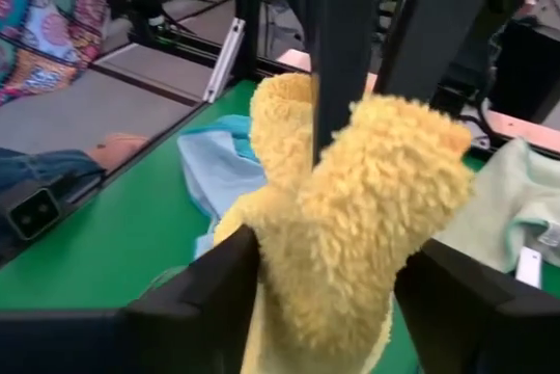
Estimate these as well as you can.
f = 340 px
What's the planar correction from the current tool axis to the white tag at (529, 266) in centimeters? Right by 26.2 cm, down by 15.9 cm.
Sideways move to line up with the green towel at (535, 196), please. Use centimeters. Right by 29.8 cm.
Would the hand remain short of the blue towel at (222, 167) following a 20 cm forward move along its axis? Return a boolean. True
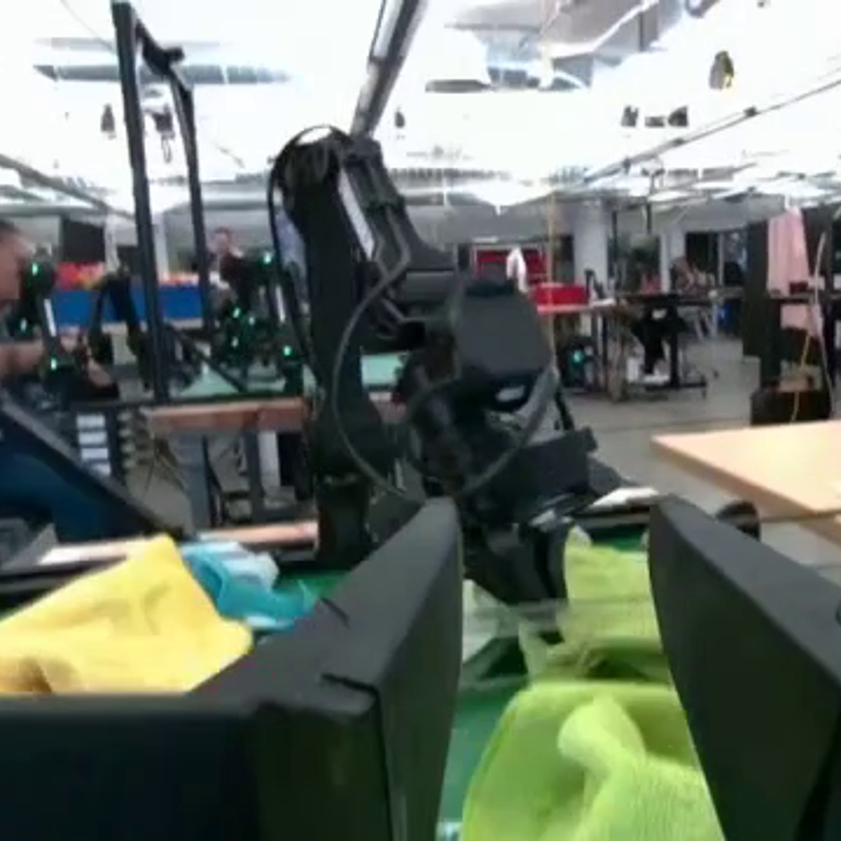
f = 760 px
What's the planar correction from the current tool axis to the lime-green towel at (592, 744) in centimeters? Right by 3.4 cm, down by 16.9 cm.
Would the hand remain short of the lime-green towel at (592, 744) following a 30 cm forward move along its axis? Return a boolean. False
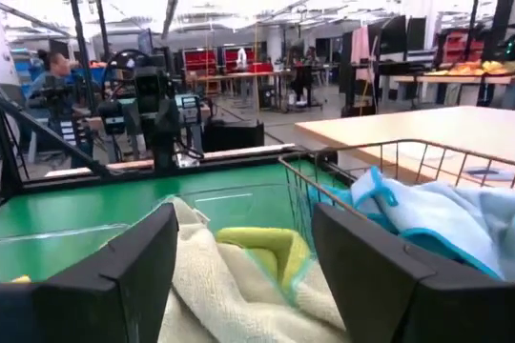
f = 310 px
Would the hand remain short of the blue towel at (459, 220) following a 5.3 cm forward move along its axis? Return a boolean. True
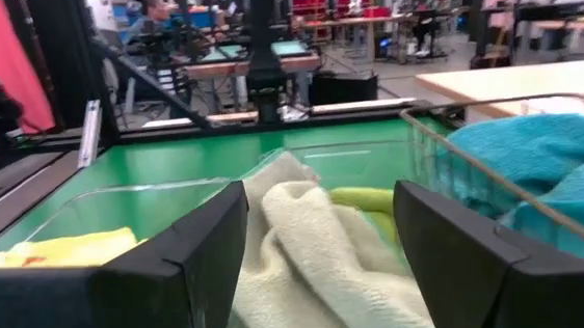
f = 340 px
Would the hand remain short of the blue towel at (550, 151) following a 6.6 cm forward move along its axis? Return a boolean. True
